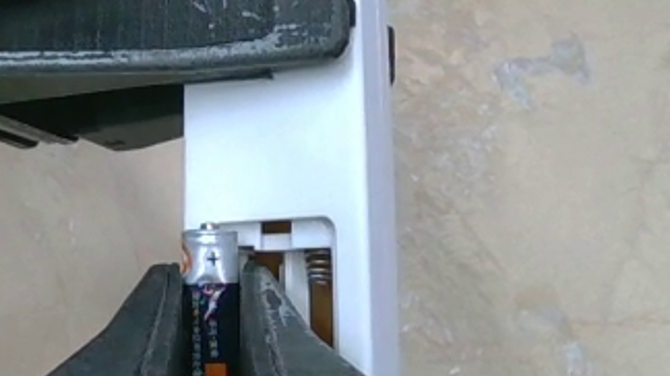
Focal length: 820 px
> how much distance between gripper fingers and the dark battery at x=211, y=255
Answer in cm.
I'd put it at 1.4 centimeters.
